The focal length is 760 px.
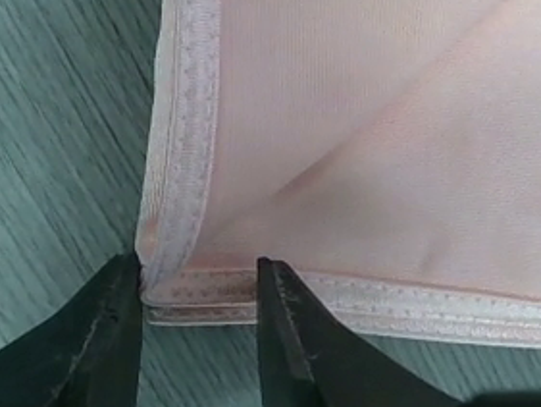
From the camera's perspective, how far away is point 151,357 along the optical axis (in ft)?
0.51

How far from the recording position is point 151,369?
157 millimetres

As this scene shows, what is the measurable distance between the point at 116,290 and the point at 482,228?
0.08 metres

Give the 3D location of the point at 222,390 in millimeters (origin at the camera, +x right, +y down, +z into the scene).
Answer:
(-10, 40, 161)

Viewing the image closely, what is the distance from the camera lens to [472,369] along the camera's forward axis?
0.17m

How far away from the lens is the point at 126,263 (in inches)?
5.49

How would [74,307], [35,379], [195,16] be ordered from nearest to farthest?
[35,379]
[74,307]
[195,16]

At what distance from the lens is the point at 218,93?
145mm

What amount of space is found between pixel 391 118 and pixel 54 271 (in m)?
0.07

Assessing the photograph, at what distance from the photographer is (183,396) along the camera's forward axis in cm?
16.0

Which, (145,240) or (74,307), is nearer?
(74,307)

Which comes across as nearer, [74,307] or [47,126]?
[74,307]

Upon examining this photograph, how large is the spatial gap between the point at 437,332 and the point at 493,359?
0.01 metres

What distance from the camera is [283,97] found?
148 mm

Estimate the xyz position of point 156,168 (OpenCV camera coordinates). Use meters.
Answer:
(-0.022, -0.007, 0.146)

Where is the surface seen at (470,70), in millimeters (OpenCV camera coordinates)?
(40, -27, 153)

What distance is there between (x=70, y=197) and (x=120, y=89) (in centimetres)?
2.3

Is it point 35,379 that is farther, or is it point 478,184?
point 478,184

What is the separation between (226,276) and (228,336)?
0.043 feet

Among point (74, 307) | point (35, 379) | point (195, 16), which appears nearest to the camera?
point (35, 379)

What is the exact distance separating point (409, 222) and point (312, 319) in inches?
2.20

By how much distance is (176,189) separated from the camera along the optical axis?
147 millimetres

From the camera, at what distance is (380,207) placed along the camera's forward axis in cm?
15.8
